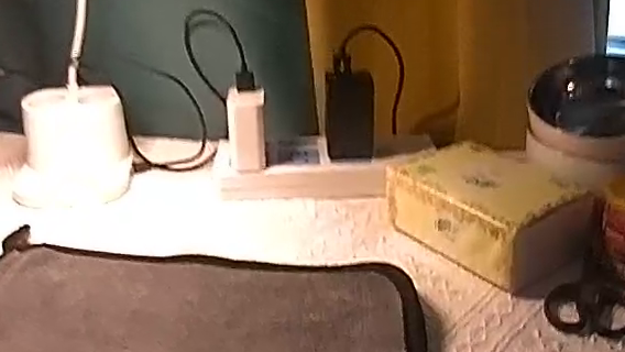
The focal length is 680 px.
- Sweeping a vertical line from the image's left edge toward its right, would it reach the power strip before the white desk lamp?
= no
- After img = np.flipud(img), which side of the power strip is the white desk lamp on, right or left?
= left
